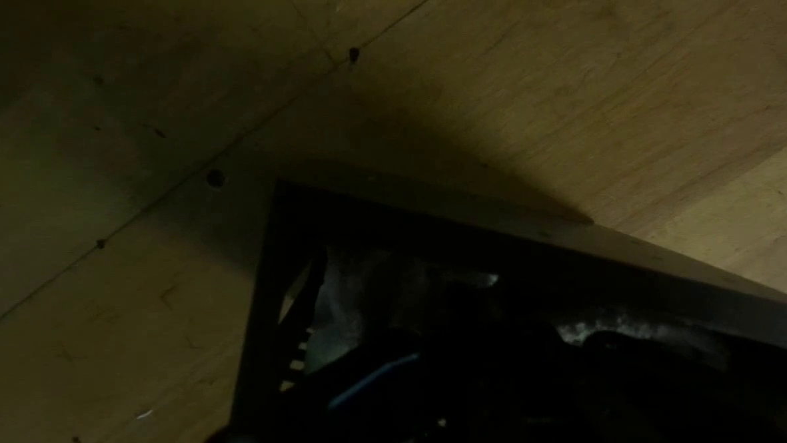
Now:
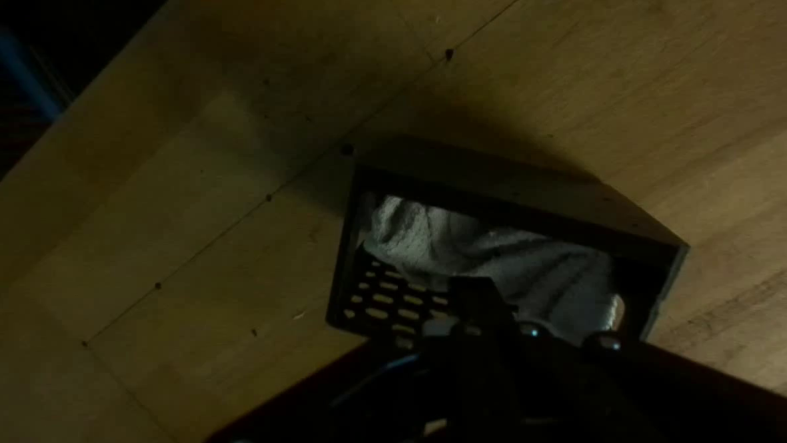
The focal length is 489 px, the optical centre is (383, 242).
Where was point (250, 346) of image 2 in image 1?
out of view
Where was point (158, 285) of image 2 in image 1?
out of view
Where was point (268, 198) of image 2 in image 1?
[100, 245]
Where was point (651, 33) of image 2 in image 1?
[602, 42]
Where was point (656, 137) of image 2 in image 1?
[611, 170]
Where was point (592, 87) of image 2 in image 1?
[534, 105]
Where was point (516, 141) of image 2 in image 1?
[442, 171]
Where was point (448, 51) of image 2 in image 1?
[353, 51]
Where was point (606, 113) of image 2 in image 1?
[552, 138]
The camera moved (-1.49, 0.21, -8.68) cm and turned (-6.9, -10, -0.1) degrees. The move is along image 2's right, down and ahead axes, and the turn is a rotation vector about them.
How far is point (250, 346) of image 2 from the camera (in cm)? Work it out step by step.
In image 1: out of view, so can't triangulate
Depth: about 39.8 cm
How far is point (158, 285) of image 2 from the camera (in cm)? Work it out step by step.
In image 1: out of view, so can't triangulate
Depth: about 39.8 cm
